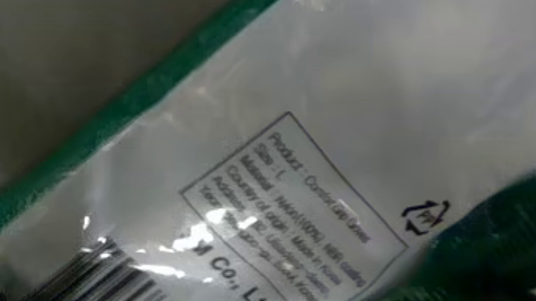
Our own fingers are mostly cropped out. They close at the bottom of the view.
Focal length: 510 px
How much space is there between your fingertips and the packet at <481, 30>?
A. 2.3 cm
B. 6.4 cm
C. 3.8 cm
B
